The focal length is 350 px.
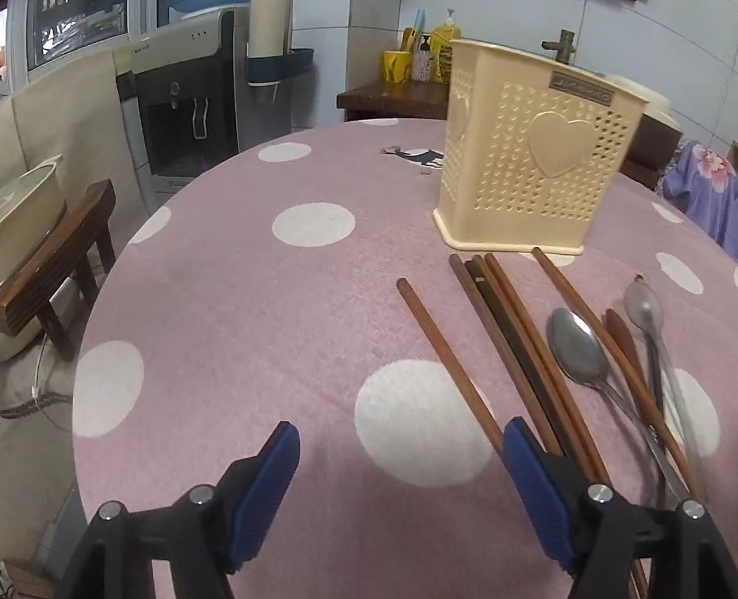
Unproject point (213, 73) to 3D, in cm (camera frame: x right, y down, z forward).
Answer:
(-33.9, -48.5, 57.9)

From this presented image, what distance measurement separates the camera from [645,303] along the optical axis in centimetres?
19.4

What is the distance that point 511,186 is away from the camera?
0.229 metres

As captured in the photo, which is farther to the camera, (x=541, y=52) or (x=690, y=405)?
(x=541, y=52)

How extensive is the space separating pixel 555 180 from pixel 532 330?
117 millimetres

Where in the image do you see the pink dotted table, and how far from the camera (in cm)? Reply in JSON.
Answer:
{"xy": [229, 320], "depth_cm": 20.7}

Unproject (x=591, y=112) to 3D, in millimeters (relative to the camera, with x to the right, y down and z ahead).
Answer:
(146, -134, 179)

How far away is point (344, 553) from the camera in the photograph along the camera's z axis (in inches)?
4.48

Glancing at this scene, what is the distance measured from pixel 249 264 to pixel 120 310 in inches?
4.25

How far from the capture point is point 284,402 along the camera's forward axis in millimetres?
166

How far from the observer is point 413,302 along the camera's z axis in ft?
0.707

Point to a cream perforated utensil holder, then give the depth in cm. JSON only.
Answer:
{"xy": [538, 160], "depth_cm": 20.9}

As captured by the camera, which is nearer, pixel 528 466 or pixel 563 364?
pixel 528 466

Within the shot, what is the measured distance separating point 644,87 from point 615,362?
0.706m

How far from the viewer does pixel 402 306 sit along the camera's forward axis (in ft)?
0.713

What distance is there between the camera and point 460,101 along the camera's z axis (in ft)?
0.683

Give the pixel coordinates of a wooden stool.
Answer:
(55, 260)

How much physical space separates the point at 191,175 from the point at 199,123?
0.150 meters

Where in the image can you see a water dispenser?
(189, 97)

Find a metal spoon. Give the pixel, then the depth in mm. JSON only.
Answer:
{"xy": [578, 348], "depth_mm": 183}

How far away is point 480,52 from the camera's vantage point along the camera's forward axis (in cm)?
16.2
